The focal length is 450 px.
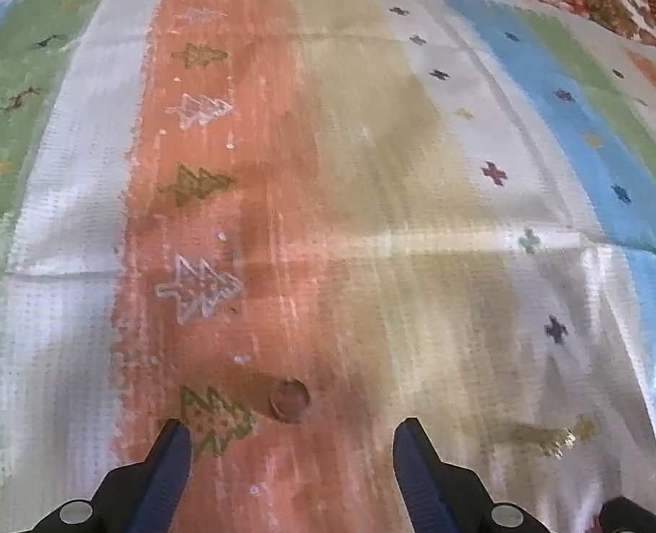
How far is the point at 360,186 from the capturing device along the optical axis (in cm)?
25.8

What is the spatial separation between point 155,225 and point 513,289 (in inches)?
7.85

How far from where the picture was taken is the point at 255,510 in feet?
0.52

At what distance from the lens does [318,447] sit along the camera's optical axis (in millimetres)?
181

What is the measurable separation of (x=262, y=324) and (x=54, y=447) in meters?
0.11

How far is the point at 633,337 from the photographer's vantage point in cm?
23.6

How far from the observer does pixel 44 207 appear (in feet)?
0.71

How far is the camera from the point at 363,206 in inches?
9.85

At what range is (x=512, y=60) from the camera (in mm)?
392

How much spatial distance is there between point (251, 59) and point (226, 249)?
6.86 inches

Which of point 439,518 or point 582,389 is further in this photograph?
point 582,389

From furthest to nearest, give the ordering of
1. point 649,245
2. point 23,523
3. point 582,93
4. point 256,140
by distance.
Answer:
1. point 582,93
2. point 649,245
3. point 256,140
4. point 23,523

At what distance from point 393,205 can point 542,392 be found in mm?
132

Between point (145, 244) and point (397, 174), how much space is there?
0.15 m

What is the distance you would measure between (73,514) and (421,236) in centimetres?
21.5

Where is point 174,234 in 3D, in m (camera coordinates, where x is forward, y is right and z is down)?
(0.223, -0.079, -0.018)

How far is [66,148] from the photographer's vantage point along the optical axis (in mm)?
240

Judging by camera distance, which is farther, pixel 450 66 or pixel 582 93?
pixel 582 93

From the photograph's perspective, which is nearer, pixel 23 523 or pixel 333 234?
pixel 23 523

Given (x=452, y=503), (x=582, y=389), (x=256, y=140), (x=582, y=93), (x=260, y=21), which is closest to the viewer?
(x=452, y=503)

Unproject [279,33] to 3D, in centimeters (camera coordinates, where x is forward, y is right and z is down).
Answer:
(33.8, -3.6, -19.8)

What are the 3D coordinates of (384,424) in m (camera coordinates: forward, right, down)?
(0.191, 0.026, 0.070)

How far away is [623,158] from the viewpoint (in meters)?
0.35
